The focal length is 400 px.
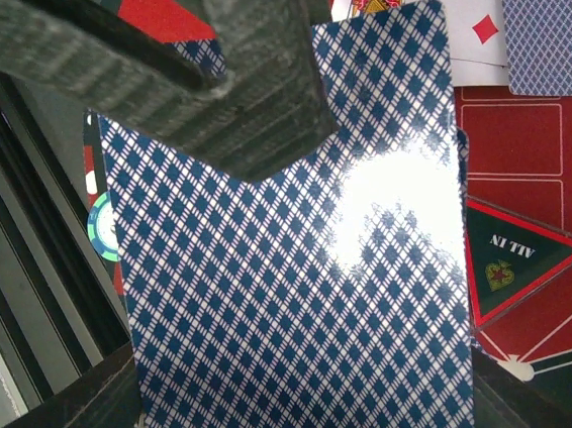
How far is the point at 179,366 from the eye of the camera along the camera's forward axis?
0.07 metres

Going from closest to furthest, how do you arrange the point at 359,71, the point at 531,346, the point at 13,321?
the point at 359,71 < the point at 531,346 < the point at 13,321

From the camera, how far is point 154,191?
0.07 meters

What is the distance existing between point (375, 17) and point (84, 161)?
0.719ft

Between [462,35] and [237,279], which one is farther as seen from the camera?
[462,35]

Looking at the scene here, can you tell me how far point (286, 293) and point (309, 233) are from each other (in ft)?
0.04

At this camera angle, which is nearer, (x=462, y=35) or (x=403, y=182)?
(x=403, y=182)

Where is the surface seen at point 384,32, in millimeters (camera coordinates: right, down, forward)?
(16, -29, 63)

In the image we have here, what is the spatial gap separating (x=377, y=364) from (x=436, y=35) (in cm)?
5.6

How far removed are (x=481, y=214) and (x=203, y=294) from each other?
0.15 meters

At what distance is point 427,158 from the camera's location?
66mm

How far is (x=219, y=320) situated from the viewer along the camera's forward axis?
7.2cm

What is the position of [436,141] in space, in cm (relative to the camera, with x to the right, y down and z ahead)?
(2.5, -1.2, 6.5)

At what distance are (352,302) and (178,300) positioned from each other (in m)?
0.03

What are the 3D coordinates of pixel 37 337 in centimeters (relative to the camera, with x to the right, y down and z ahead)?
(-14.8, 7.4, 23.5)

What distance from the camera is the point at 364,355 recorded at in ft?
0.23

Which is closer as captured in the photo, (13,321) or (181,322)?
(181,322)

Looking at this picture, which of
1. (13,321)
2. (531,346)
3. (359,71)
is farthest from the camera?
(13,321)

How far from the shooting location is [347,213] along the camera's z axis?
0.222 feet

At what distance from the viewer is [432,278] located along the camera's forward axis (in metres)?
0.07

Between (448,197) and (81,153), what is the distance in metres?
0.23

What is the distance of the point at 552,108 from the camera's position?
18.9 cm

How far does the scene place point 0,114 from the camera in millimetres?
258
